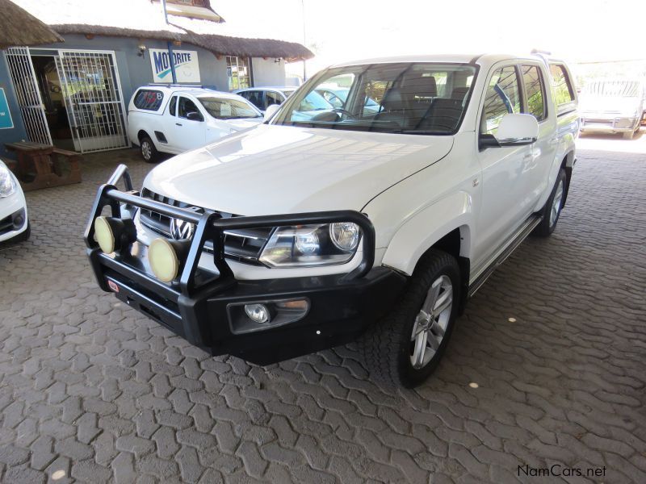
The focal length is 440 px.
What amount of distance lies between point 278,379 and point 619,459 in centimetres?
184

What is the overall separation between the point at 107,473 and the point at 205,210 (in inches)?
53.1

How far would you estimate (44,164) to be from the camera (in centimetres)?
759

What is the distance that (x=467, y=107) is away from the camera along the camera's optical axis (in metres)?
2.76

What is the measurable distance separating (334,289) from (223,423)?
3.66 ft

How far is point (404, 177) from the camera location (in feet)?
7.31

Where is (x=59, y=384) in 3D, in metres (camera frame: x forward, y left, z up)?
(2.69, 1.62, -0.88)

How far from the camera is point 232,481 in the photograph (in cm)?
205

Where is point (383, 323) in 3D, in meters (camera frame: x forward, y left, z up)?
(2.19, -0.31, -0.41)

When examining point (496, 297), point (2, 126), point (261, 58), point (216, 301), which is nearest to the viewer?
point (216, 301)

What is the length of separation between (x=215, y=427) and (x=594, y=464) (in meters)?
1.92

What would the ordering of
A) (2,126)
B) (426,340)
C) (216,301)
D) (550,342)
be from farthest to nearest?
(2,126)
(550,342)
(426,340)
(216,301)

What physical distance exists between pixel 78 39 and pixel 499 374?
38.7ft

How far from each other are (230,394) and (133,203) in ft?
4.08

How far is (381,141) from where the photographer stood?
272cm

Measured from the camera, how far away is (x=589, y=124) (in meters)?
12.9

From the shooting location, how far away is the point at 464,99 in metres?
2.83

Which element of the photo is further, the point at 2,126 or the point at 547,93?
the point at 2,126

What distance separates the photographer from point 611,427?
7.66 feet

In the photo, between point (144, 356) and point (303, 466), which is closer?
point (303, 466)

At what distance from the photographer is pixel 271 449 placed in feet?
7.30

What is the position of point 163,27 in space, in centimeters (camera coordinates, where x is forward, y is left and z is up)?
(1173, 428, 577)

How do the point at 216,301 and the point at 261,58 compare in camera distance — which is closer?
the point at 216,301
